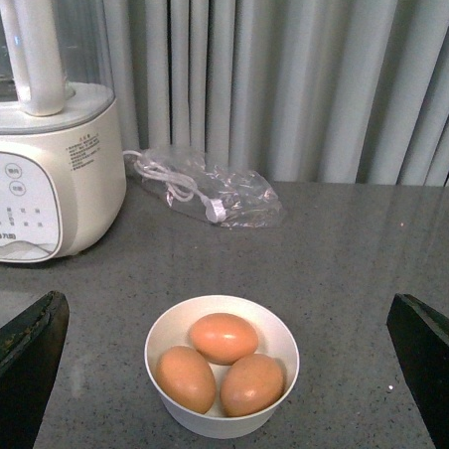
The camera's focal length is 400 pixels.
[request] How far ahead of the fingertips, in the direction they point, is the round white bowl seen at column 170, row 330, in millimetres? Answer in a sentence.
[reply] For the fingertips to be even with the round white bowl seen at column 170, row 330, the arm must advance 167 millimetres.
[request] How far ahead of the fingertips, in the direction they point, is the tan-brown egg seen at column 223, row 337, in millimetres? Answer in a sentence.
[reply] For the fingertips to be even with the tan-brown egg seen at column 223, row 337, the arm must advance 153 millimetres.
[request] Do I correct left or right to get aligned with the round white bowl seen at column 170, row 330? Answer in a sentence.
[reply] To line up with the round white bowl seen at column 170, row 330, the gripper must shift left.
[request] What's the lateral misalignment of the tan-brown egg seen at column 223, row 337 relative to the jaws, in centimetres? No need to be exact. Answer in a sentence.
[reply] Compared with the fingertips, the tan-brown egg seen at column 223, row 337 sits off to the side by 2 centimetres right.
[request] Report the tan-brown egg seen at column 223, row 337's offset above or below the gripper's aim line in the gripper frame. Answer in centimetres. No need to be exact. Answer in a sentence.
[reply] For the arm to point straight at the tan-brown egg seen at column 223, row 337, its up/down shift in the end effector's frame is 18 centimetres down.
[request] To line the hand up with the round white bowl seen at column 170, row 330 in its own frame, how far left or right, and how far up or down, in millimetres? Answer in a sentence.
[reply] The alignment correction needed for the round white bowl seen at column 170, row 330 in the gripper's own frame is 25 millimetres left and 183 millimetres down.
